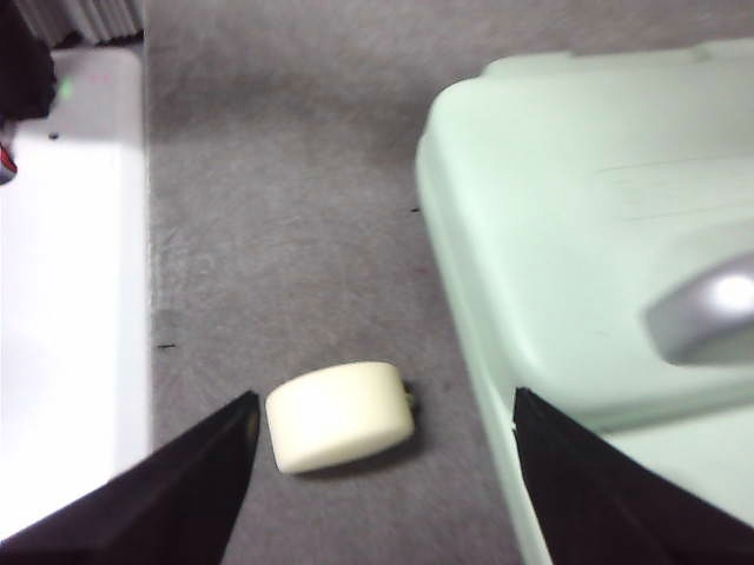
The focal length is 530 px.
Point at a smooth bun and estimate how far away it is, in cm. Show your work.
Pixel: (343, 414)
Endpoints: (331, 368), (353, 463)
Span in pixels = sqrt((353 - 331)**2 + (463 - 368)**2) = 98 px
Real span ~ 4.5 cm
Distance = focal length * real span / span in pixels = 530 * 4.5 / 98 = 24.3 cm
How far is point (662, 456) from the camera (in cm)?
20.6
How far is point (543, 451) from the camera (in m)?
0.102
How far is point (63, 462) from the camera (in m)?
0.240
